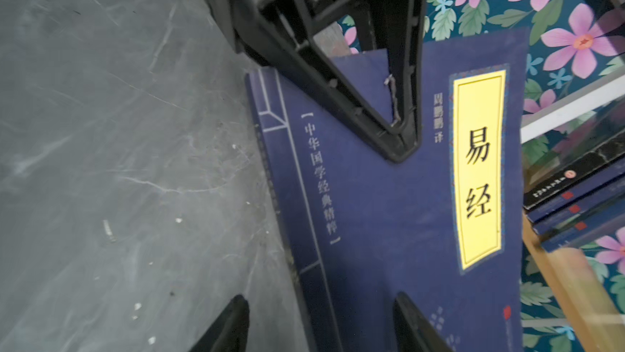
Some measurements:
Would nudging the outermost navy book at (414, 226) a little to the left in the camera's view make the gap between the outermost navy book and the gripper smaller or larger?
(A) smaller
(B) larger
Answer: A
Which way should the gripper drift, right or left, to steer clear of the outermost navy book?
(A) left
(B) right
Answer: A
